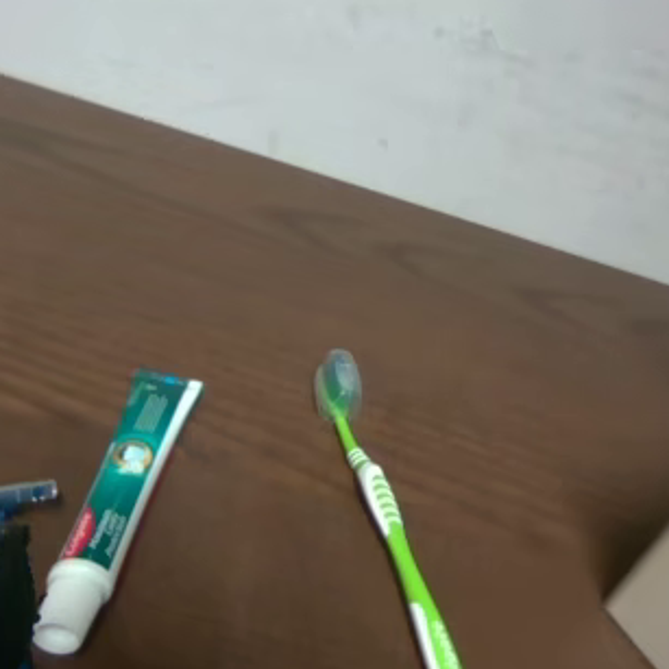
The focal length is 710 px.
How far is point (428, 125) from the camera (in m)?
0.59
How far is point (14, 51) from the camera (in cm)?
58.0
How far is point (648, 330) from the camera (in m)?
0.56
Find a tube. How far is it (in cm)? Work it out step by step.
Location: (131, 454)
Endpoints: (86, 501), (136, 523)
Size in the image = √((136 − 86)² + (523 − 501)²) = 55 px
Physical size ≈ 2.0 cm
Depth = focal length × physical size / size in the image = 710 × 2.0 / 55 = 25.8 cm
